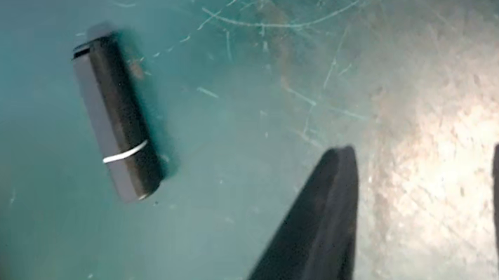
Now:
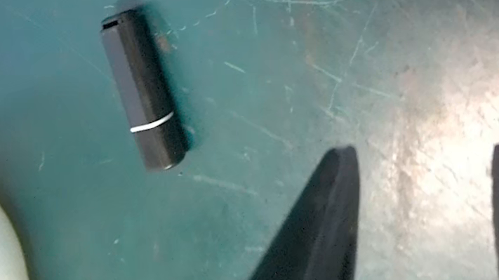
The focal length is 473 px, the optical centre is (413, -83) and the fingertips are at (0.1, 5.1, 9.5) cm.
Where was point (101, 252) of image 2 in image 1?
out of view
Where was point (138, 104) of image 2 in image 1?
[111, 133]
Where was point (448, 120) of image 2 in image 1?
[422, 140]
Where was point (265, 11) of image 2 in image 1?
[238, 35]
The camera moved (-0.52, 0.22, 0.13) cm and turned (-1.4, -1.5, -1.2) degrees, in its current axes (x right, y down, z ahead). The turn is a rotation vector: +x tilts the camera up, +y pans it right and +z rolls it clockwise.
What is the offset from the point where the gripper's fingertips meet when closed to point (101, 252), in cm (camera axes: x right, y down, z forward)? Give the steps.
Match in image 1: out of view, so can't triangulate
Depth ≈ 21.2 cm
Right of the camera ≈ -14.0 cm
Down from the camera ≈ 14.1 cm
Offset = (right, down, depth) - fingertips = (-14.0, 14.1, 21.2) - (0.1, 5.1, 9.5) = (-14.1, 9.0, 11.7) cm
Would the fingertips close on that exact spot? no
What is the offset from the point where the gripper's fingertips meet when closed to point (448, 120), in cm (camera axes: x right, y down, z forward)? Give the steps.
Match in image 1: (422, 140)
Lens distortion: small
Without the rotation = (422, 140) rotated by (1.4, 1.5, 1.2) degrees = (430, 126)
Shift in x = 430 - 448 = -18 px
Pixels from centre = 430 - 413 = 17 px
Depth = (focal length * move right - pixels from centre * move ahead) / shift = (473 * (-0.52) - 17 * 0.13) / (-18) = (-245.96 - 2.21) / (-18) = -248.17 / (-18) = 13.8 cm
Right of the camera ≈ 1.0 cm
Down from the camera ≈ 5.5 cm
Offset = (right, down, depth) - fingertips = (1.0, 5.5, 13.8) - (0.1, 5.1, 9.5) = (0.9, 0.4, 4.3) cm
Would the fingertips close on that exact spot? no
